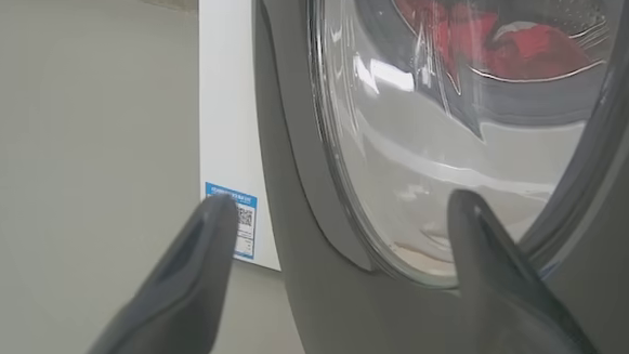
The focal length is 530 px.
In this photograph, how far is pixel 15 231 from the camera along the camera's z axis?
25.27 inches

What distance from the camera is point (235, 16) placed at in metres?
0.48

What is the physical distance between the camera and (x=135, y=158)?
0.77 meters

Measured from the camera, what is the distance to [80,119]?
0.82 meters

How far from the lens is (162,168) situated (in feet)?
2.53

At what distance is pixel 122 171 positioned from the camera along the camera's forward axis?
0.75 metres

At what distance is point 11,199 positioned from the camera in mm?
677
